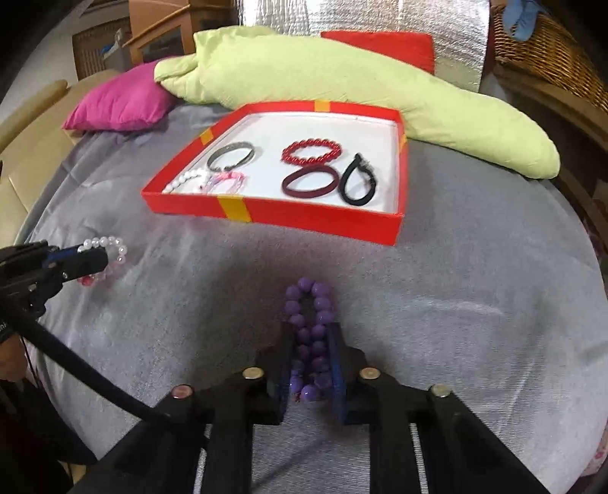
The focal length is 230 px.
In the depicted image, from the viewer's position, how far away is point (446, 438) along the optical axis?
4.3 centimetres

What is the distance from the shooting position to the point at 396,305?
141mm

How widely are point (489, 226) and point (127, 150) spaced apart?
72.5 centimetres

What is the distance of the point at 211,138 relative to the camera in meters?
0.29

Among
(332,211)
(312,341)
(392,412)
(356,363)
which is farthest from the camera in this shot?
(332,211)

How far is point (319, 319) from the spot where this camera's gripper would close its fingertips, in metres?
0.009

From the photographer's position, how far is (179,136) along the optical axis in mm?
381

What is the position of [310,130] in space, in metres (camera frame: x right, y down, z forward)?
(0.004, -0.194, 0.290)

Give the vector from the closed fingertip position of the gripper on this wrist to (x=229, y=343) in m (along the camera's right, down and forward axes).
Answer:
(-0.049, 0.010, 0.002)

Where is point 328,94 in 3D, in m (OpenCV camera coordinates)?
(0.032, -0.278, 0.298)

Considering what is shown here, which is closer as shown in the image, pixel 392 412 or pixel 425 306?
pixel 392 412

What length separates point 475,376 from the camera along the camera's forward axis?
4.23 inches

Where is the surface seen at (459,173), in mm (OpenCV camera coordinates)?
(200, -124, 243)

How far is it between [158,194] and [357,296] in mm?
212

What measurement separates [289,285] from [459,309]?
120mm

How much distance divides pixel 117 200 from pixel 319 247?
12.17 inches

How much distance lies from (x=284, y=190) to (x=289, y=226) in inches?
1.64

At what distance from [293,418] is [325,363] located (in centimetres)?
3.6

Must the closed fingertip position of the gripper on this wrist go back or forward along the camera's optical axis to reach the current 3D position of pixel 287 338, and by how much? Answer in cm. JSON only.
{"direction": "back", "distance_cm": 3.1}

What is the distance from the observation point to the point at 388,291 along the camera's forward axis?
147mm

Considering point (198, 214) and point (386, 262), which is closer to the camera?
point (386, 262)

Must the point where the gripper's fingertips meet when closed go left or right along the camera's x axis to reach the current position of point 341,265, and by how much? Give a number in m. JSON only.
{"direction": "right", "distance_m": 0.022}

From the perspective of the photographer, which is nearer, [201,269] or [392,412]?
[392,412]

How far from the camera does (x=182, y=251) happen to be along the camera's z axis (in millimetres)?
177

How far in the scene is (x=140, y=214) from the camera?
219mm

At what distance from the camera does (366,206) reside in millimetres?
188

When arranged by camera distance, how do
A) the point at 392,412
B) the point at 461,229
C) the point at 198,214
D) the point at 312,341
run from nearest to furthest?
the point at 392,412 < the point at 312,341 < the point at 461,229 < the point at 198,214
